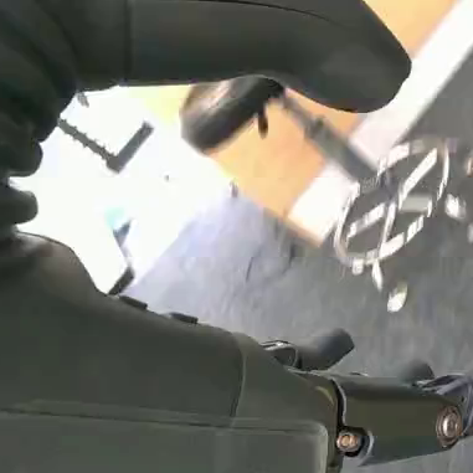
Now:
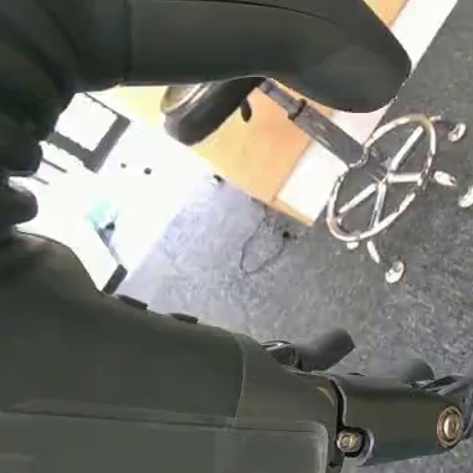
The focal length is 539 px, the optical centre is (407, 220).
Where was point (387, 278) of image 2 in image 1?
[390, 305]
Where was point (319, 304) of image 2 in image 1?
[320, 323]
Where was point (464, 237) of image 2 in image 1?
[471, 270]
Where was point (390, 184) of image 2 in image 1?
[400, 208]
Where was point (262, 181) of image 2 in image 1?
[274, 196]
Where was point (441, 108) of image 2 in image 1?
[458, 134]
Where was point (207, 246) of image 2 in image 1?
[216, 256]
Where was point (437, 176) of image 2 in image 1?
[448, 205]
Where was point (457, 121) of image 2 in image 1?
out of view
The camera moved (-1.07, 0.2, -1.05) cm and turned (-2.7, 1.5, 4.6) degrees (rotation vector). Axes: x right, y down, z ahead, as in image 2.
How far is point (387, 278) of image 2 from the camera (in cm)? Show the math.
Match in image 1: (390, 305)
Lens distortion: small
Without the rotation = (390, 305) rotated by (2.7, -1.5, -4.6) degrees = (382, 281)
Parallax in x = 382 - 387 = -5 px, too small to triangulate
Depth: about 103.9 cm
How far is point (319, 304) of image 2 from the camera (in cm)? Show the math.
Match in image 1: (320, 323)
Lens distortion: small
Without the rotation = (320, 323) rotated by (2.7, -1.5, -4.6) degrees = (314, 304)
Parallax in x = 314 - 319 = -5 px, too small to triangulate
Depth: about 116.5 cm
